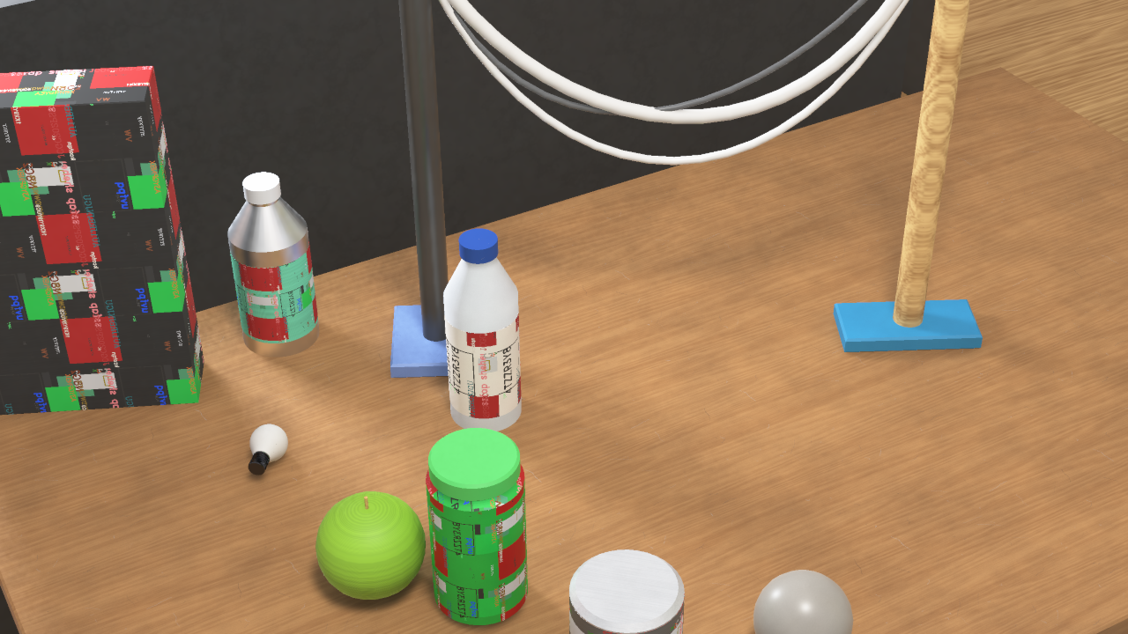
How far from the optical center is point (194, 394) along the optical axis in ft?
4.549

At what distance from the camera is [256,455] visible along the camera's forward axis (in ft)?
4.287

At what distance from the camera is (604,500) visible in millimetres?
1292

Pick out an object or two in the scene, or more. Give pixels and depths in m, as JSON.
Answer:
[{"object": "bottle", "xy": [482, 336], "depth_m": 1.301}, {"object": "bulb", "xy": [266, 447], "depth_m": 1.311}]

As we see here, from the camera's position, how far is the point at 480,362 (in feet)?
4.318

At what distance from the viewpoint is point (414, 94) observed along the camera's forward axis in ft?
4.244

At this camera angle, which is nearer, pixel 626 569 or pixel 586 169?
pixel 626 569

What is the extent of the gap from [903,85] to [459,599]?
2441 millimetres

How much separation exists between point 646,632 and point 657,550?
20.9 cm

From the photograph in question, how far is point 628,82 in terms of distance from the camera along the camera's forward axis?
1.832m

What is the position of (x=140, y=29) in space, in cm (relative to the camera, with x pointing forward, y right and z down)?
(151.4, -38.5, -26.2)

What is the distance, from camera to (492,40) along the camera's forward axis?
1.276m

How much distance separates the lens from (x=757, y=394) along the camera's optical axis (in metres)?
1.397

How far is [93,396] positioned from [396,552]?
1.171 feet

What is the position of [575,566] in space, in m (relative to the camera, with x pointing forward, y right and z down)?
(1.235, 0.009, 0.185)

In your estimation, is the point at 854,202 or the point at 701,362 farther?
the point at 854,202

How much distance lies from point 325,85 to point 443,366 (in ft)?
1.246

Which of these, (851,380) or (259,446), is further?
(851,380)
